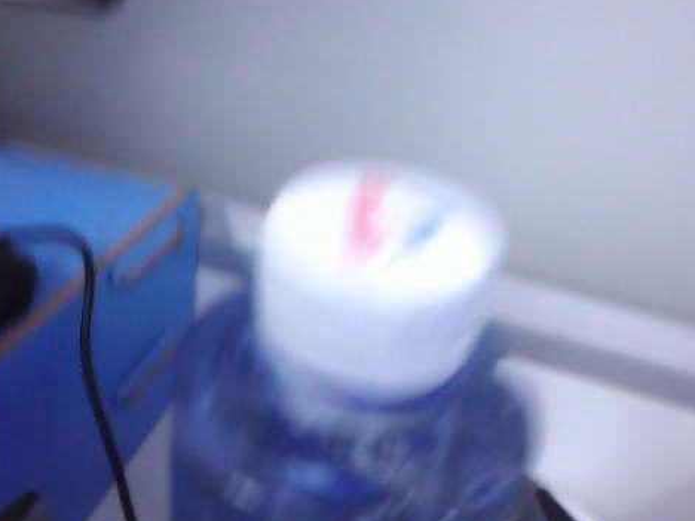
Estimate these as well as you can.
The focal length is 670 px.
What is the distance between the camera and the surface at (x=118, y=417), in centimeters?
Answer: 27.7 cm
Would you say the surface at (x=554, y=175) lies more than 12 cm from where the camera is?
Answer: yes
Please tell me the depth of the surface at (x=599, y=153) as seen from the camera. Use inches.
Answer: 10.6 in
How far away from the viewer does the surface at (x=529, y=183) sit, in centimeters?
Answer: 28.4 cm
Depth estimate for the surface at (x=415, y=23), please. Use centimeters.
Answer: 26.1 cm
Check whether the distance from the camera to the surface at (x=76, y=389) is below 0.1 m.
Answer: no
